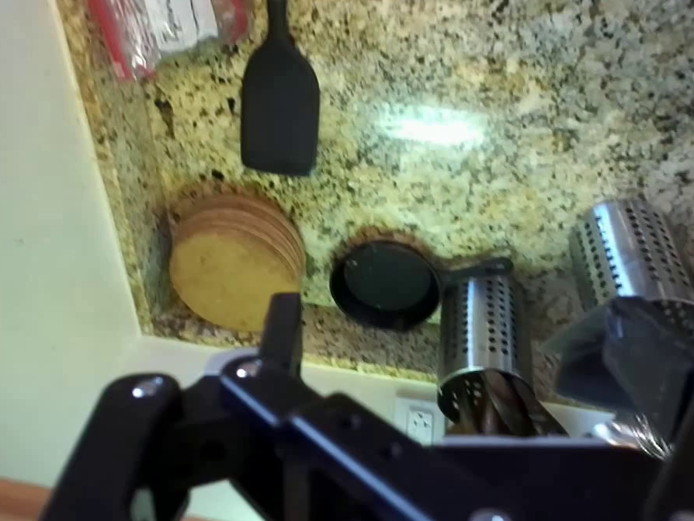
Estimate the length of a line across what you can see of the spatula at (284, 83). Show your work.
Real size: about 9.3 cm
Edges: (241, 83), (318, 83)
Size in the image = 318 - 241 = 77 px
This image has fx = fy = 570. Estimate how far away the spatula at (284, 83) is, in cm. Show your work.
Depth = focal length * real size / size in the image = 570 * 9.3 / 77 = 68.8 cm
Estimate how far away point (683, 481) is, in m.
0.08
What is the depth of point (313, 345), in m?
0.84
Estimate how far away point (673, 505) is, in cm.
7.2
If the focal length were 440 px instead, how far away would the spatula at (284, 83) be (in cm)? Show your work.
Depth = focal length * real size / size in the image = 440 * 9.3 / 77 = 53.1 cm
